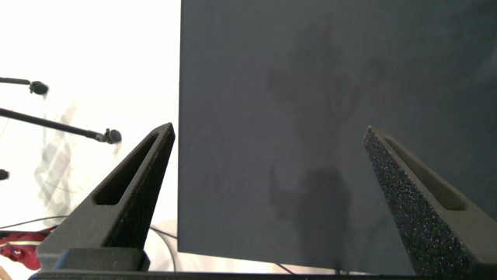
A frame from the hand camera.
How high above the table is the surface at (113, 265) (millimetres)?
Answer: Its height is 385 millimetres.
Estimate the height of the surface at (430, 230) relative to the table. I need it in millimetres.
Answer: It's 346 millimetres up.
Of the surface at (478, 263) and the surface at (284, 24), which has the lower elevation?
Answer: The surface at (284, 24) is lower.
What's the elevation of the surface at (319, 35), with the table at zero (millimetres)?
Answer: Its height is 0 millimetres.
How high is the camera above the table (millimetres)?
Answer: The camera is at 439 millimetres.
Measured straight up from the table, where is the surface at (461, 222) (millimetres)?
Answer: It's 351 millimetres up.
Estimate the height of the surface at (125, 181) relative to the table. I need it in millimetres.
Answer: It's 364 millimetres up.
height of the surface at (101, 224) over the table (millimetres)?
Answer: Its height is 380 millimetres.
